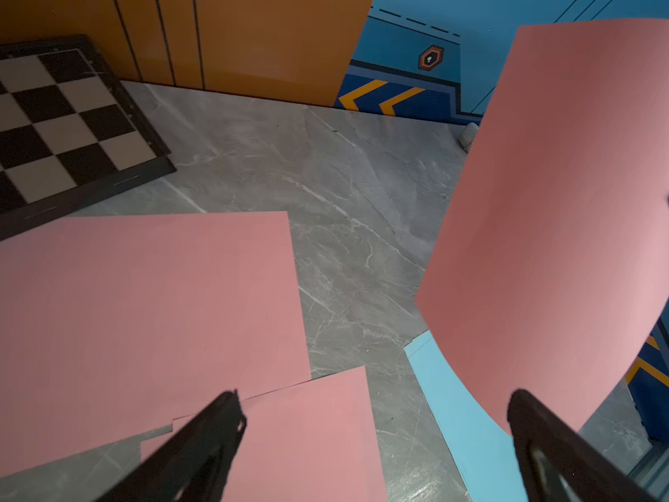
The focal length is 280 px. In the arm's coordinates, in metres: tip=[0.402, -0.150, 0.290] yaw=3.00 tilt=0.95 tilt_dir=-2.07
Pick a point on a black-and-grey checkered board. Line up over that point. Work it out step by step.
Black-and-grey checkered board: at (49, 121)
Spot straight below the gripper: (274, 383)
Error right in the image ~ -0.246 m
Error up in the image ~ 0.226 m
Image right, in the arm's axes = (cos(yaw), sin(yaw)) = (cos(3.00), sin(3.00)) = (-0.990, 0.141)
Image up, in the arm's axes = (-sin(yaw), cos(yaw)) = (-0.141, -0.990)
Move = error right * image right + error up * image up = -0.246 * (-0.990, 0.141) + 0.226 * (-0.141, -0.990) = (0.212, -0.258) m
Goal = tip + move = (0.402, -0.150) + (0.212, -0.258) = (0.614, -0.408) m
Distance to move = sqrt(0.212**2 + (-0.258)**2) = 0.334 m
Lined up before the move (within 0.02 m)? 0.334 >= 0.02, so no
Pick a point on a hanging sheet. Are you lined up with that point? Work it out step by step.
Hanging sheet: at (570, 218)
Spot straight below the gripper: (274, 383)
Error right in the image ~ 0.152 m
Error up in the image ~ 0.102 m
Image right, in the arm's axes = (cos(yaw), sin(yaw)) = (cos(3.00), sin(3.00)) = (-0.990, 0.141)
Image up, in the arm's axes = (-sin(yaw), cos(yaw)) = (-0.141, -0.990)
Move = error right * image right + error up * image up = 0.152 * (-0.990, 0.141) + 0.102 * (-0.141, -0.990) = (-0.165, -0.080) m
Goal = tip + move = (0.402, -0.150) + (-0.165, -0.080) = (0.237, -0.230) m
Distance to move = sqrt((-0.165)**2 + (-0.080)**2) = 0.183 m
Lined up (within 0.02 m)? 0.183 >= 0.02, so no
